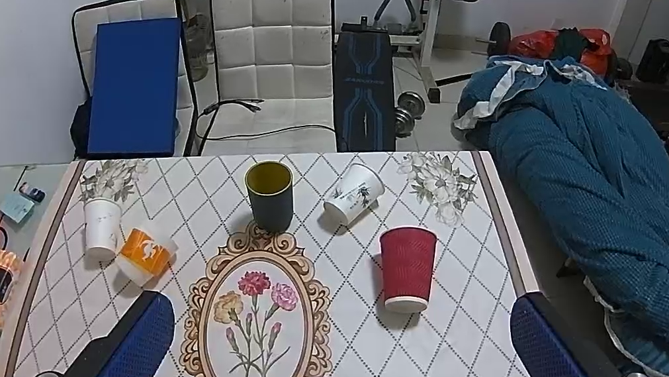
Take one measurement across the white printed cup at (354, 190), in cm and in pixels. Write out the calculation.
Real size ≈ 10.1 cm
Edge pixels: (329, 216), (374, 172)
Size in the image = sqrt((374 - 329)^2 + (216 - 172)^2) = 63 px
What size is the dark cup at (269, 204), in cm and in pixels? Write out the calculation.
Real size ≈ 11.5 cm
Edge pixels: (268, 161), (270, 232)
Size in the image = sqrt((270 - 268)^2 + (232 - 161)^2) = 71 px
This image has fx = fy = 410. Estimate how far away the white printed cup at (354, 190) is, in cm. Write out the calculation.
Depth = focal length * real size / size in the image = 410 * 10.1 / 63 = 65.7 cm
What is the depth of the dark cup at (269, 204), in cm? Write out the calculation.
Depth = focal length * real size / size in the image = 410 * 11.5 / 71 = 66.4 cm
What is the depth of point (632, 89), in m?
2.277
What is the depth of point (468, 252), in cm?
64.3
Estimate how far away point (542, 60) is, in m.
2.032
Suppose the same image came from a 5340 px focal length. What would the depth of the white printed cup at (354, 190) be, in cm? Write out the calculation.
Depth = focal length * real size / size in the image = 5340 * 10.1 / 63 = 856.1 cm
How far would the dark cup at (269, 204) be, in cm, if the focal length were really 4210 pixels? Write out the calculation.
Depth = focal length * real size / size in the image = 4210 * 11.5 / 71 = 681.9 cm
